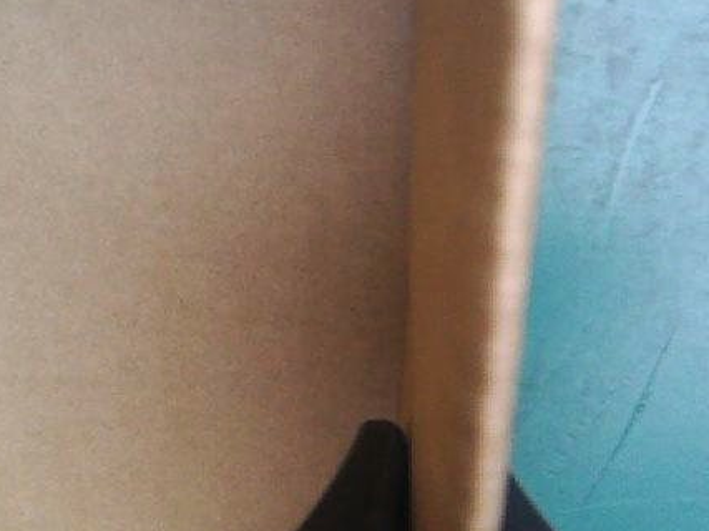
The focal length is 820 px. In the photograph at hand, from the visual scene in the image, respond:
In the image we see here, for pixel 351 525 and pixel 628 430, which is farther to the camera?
pixel 628 430

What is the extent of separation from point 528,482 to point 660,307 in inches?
1.87

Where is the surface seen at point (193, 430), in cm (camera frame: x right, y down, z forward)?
(-3.4, 3.5, 17.9)

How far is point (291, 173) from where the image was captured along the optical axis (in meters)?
0.165

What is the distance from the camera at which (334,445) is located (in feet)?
0.581

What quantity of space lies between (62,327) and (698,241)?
131mm

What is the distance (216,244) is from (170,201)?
0.012m

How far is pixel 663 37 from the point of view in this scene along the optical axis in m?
0.152

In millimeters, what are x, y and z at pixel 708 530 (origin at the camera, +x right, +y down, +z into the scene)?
(78, 58, 176)

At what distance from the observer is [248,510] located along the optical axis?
18.2cm

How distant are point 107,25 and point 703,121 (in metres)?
0.116

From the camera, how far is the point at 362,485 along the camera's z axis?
9.8 centimetres

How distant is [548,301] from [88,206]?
95 mm

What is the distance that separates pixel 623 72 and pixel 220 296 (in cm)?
9.2

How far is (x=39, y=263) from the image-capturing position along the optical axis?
17.2 cm

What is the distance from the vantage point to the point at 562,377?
17.1 centimetres

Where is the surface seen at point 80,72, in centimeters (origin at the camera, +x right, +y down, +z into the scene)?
(-5.2, -3.7, 16.3)

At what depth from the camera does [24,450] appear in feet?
0.598

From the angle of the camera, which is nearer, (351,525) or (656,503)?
(351,525)

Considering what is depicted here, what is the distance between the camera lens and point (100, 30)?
0.527 ft
